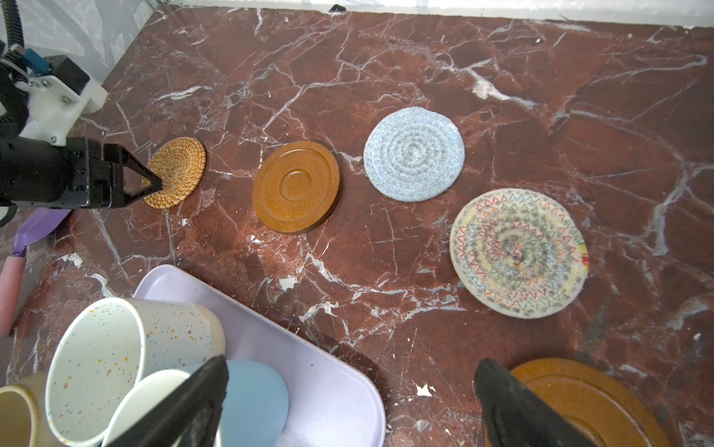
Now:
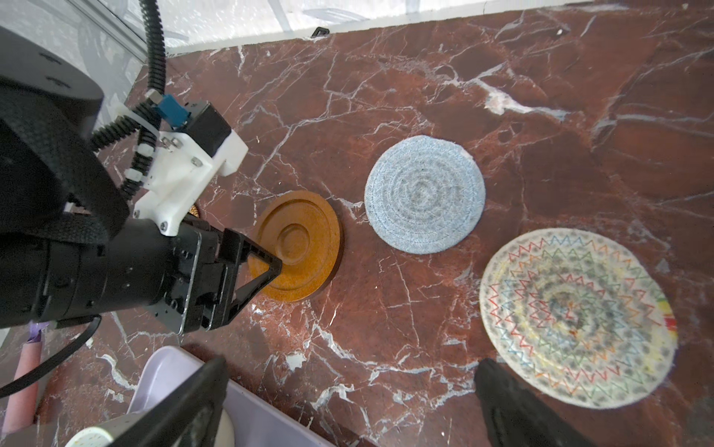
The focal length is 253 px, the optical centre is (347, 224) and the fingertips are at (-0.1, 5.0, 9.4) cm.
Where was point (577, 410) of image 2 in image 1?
[513, 320]
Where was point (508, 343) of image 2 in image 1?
[467, 271]
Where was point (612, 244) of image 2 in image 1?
[553, 203]
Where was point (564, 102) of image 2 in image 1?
[533, 95]
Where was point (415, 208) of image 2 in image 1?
[406, 165]
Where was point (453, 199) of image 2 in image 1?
[438, 159]
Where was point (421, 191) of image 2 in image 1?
[413, 151]
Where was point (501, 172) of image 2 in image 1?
[479, 144]
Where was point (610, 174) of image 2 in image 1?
[560, 153]
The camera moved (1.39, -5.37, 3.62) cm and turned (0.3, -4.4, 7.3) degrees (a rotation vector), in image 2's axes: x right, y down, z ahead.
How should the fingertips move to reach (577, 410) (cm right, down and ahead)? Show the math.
Match in image 1: (513, 320)
Lens distortion: small
Without the rotation = (513, 320) rotated by (-0.3, 4.4, -7.3) degrees = (555, 303)
Parallax in y = 303 - 410 = -107 px
Pixels from centre = 303 - 224 = 79 px
Depth = (focal length × move down - pixels from centre × move ahead) / parallax = (253 × (-5.37) - 79 × 3.62) / (-107) = (-1358.61 - 285.98) / (-107) = -1644.59 / (-107) = 15.4 cm
Right of the camera ≈ 14.1 cm
Down from the camera ≈ 10.6 cm
Offset = (right, down, depth) - fingertips = (14.1, 10.6, 15.4) - (-0.1, 5.0, 9.4) = (14.2, 5.6, 6.0) cm
If I closed now, would that point be between the fingertips? no
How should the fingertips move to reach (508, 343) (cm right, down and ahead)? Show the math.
Match in image 1: (467, 271)
Lens distortion: small
Without the rotation = (467, 271) rotated by (-0.3, 4.4, -7.3) degrees = (497, 257)
Parallax in y = 257 - 343 = -86 px
Pixels from centre = 257 - 224 = 33 px
Depth = (focal length × move down - pixels from centre × move ahead) / parallax = (253 × (-5.37) - 33 × 3.62) / (-86) = (-1358.61 - 119.46) / (-86) = -1478.07 / (-86) = 17.2 cm
Right of the camera ≈ 11.0 cm
Down from the camera ≈ 7.6 cm
Offset = (right, down, depth) - fingertips = (11.0, 7.6, 17.2) - (-0.1, 5.0, 9.4) = (11.1, 2.6, 7.8) cm
If I closed now, would that point be between the fingertips? no
